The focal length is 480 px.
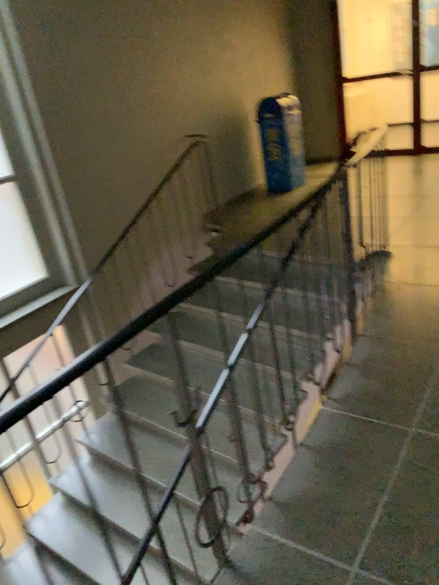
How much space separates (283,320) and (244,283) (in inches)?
20.9

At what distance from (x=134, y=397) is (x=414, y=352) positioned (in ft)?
7.68

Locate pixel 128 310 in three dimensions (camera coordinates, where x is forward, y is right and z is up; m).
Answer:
(4.30, -0.80, -0.22)

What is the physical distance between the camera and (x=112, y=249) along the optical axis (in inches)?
172

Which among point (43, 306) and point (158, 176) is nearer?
point (43, 306)

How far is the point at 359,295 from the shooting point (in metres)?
2.97

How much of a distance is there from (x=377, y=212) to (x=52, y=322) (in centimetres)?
304

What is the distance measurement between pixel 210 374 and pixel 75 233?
1.68 m

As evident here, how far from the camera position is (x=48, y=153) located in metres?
3.76

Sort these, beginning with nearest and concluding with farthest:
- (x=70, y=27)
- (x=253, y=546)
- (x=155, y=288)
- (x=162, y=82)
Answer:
(x=253, y=546)
(x=70, y=27)
(x=155, y=288)
(x=162, y=82)

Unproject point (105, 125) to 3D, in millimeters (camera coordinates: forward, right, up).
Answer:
(4172, -976, 1384)

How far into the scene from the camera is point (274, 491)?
177cm

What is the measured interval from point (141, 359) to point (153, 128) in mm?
2230

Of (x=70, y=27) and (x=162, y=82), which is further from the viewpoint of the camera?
(x=162, y=82)

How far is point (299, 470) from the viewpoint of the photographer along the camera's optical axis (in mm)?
1845

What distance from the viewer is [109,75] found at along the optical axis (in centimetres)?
415

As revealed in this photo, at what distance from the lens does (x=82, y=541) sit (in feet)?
10.9

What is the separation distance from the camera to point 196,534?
9.52 feet

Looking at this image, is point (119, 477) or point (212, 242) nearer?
point (119, 477)

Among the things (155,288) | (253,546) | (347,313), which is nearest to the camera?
(253,546)

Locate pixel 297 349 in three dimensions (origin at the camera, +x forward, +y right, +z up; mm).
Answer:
(3418, 557, -449)

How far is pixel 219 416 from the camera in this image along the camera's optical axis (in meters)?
2.90

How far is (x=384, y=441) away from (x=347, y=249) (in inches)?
48.6
